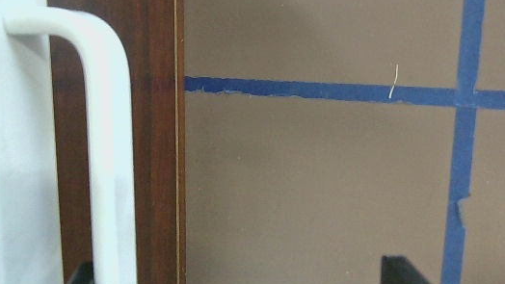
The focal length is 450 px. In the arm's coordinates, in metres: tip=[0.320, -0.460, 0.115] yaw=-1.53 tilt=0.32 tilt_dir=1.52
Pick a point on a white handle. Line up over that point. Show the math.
White handle: pixel (105, 162)
Going straight down, the gripper lands at: (288, 187)
Offset right in the image ~ -0.026 m
Offset up in the image ~ 0.046 m
Image right, in the arm's axes = (cos(yaw), sin(yaw)) = (cos(-1.53), sin(-1.53)) = (0.041, -0.999)
Image up, in the arm's axes = (-sin(yaw), cos(yaw)) = (0.999, 0.041)
Move = offset right * image right + offset up * image up = -0.026 * (0.041, -0.999) + 0.046 * (0.999, 0.041) = (0.045, 0.028) m
Goal = tip + move = (0.320, -0.460) + (0.045, 0.028) = (0.365, -0.432) m
Length of the move = sqrt(0.045**2 + 0.028**2) = 0.053 m
Already lined up (within 0.02 m)? 0.053 >= 0.02, so no
